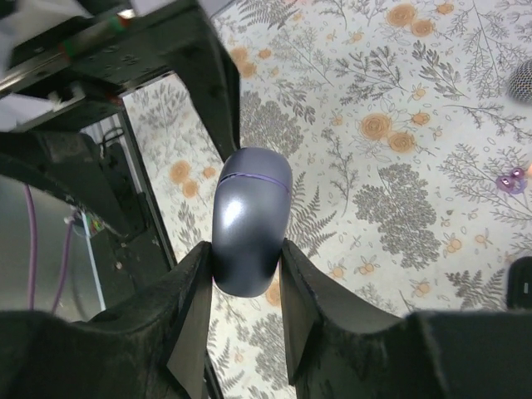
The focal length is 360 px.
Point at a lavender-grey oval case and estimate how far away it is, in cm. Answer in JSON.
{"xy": [253, 193], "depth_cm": 11.9}
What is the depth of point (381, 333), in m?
0.038
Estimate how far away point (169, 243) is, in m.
0.550
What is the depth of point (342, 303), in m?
0.081
